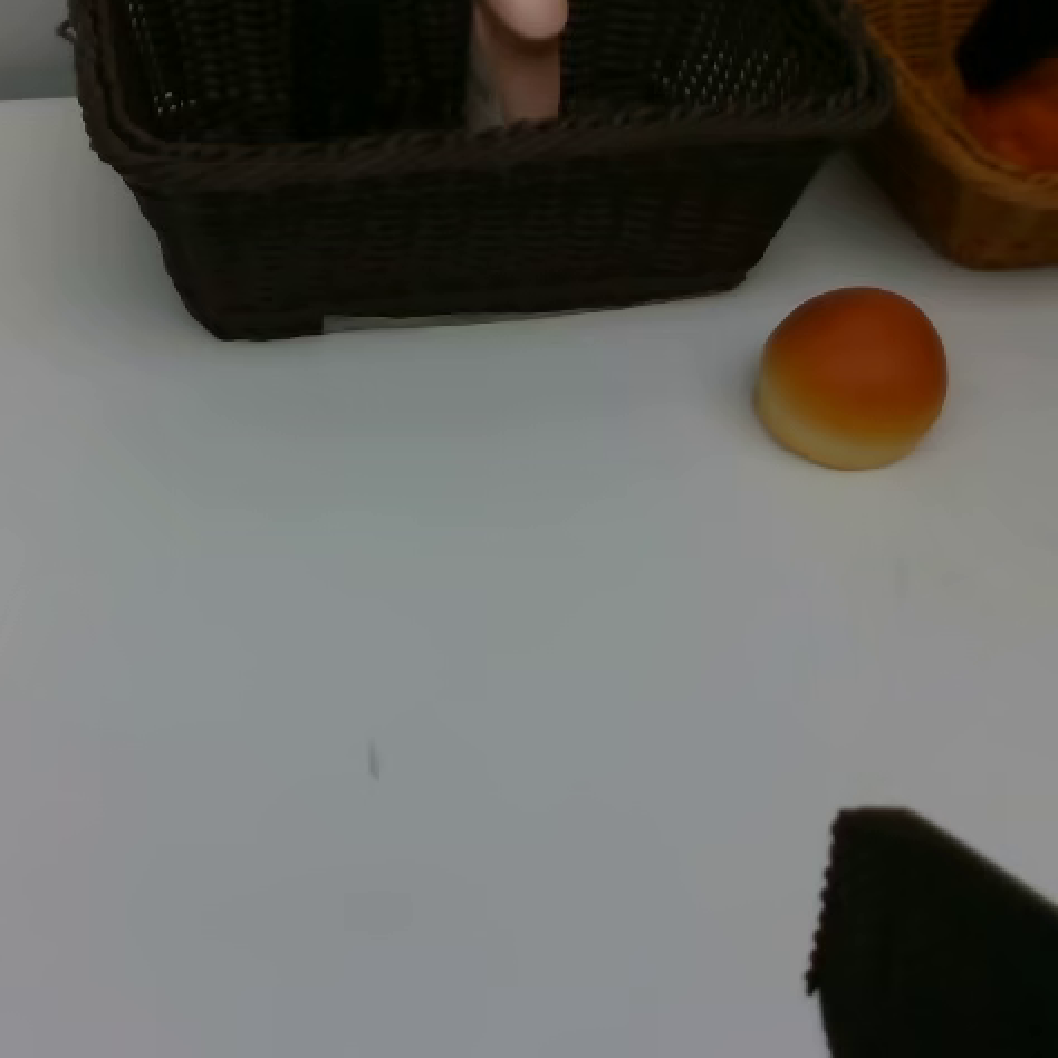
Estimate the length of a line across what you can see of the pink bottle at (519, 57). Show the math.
True size ≈ 3.7 cm
Opposite edges: (473, 56), (558, 59)
Size in the image = √((558 - 473)² + (59 - 56)²) = 85 px
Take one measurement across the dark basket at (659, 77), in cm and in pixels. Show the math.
True size ≈ 26.0 cm
Opposite edges: (108, 162), (820, 162)
Size in the image = 820 - 108 = 712 px
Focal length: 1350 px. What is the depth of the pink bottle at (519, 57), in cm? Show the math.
Distance = focal length × true size / size in the image = 1350 × 3.7 / 85 = 58.8 cm
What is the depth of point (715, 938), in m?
0.393
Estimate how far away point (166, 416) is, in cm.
51.9
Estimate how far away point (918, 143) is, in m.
0.564
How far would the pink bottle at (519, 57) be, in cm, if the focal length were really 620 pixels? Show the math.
Distance = focal length × true size / size in the image = 620 × 3.7 / 85 = 27.0 cm
